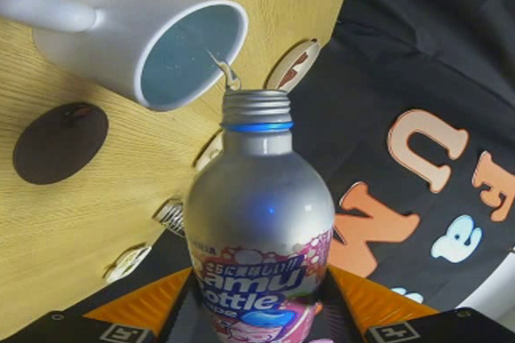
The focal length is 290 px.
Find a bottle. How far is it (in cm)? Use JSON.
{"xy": [258, 227], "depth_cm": 10.3}
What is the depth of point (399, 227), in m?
0.796
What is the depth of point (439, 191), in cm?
78.6
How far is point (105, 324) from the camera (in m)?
0.072
